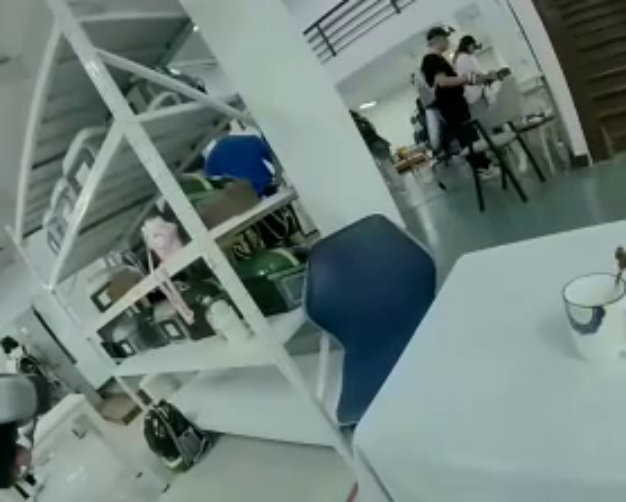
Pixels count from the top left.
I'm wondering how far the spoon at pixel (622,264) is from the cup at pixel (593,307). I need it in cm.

approx. 7.4 centimeters

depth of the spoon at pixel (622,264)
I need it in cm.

approx. 32.7 centimeters

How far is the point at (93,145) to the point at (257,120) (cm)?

approx. 66.3 centimeters

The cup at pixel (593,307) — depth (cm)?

approx. 31.6 centimeters

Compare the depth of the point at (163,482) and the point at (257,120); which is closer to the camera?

the point at (257,120)

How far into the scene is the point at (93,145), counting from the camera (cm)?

approx. 126.2 centimeters

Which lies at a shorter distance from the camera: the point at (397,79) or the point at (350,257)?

the point at (350,257)

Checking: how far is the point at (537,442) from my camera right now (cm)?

approx. 28.8 centimeters

